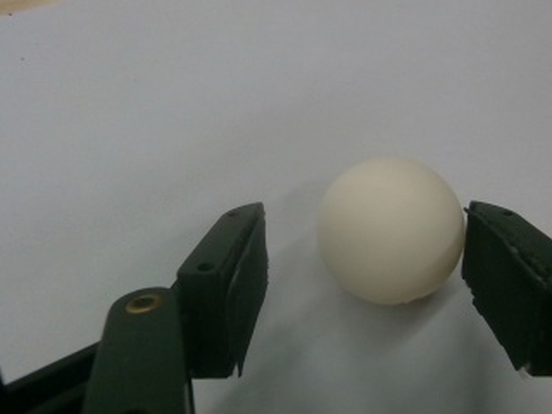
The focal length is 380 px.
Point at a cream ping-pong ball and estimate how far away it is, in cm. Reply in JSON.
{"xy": [392, 218], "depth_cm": 8.9}
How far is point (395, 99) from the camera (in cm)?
16.3
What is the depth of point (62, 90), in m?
0.152
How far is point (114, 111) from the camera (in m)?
0.148
